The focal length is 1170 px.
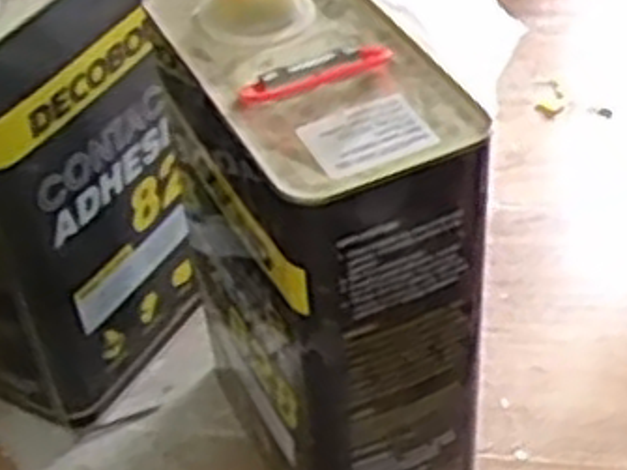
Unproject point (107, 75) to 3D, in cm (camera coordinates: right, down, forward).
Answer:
(-9.8, -7.6, 55.9)

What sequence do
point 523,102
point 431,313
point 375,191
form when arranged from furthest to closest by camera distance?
1. point 523,102
2. point 431,313
3. point 375,191

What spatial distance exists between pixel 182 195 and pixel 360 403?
0.207 m

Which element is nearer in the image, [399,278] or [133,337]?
[399,278]

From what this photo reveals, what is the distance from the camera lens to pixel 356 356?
0.466m

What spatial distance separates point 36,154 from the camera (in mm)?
532

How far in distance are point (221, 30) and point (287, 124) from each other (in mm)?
72

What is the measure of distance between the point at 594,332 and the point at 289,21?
286 millimetres

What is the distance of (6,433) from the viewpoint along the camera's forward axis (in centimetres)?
64.4

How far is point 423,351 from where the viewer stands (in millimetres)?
480

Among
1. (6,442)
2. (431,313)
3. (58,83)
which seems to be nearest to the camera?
(431,313)

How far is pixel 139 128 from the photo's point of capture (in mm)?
594

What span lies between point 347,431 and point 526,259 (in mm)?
259

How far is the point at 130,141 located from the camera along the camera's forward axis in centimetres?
59.1

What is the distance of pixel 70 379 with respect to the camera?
2.039 ft

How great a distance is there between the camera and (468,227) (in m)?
0.448

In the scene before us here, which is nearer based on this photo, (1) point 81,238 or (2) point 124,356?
(1) point 81,238

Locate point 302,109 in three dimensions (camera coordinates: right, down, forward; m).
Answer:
(-0.004, -0.048, 0.446)

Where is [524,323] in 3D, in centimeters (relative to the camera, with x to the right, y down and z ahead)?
(12.4, 5.1, 67.8)

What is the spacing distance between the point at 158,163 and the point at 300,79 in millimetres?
184

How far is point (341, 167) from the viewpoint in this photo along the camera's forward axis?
420 mm

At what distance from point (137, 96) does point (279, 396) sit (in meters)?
0.172

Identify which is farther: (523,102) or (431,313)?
(523,102)
